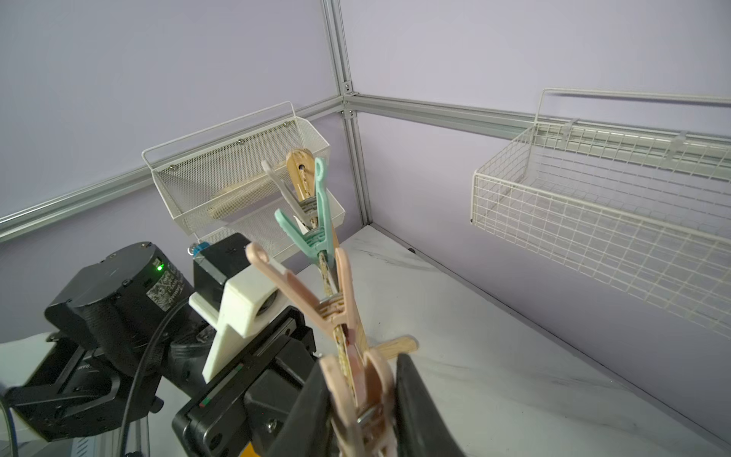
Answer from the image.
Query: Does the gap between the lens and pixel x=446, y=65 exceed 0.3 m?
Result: Yes
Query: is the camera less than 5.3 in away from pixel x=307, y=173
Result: No
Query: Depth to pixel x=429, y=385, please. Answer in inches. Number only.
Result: 19.5
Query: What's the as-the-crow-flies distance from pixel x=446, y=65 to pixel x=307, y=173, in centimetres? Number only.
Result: 36.5
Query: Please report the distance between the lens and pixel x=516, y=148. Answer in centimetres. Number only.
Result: 40.3
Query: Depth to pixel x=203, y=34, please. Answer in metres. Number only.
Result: 0.487
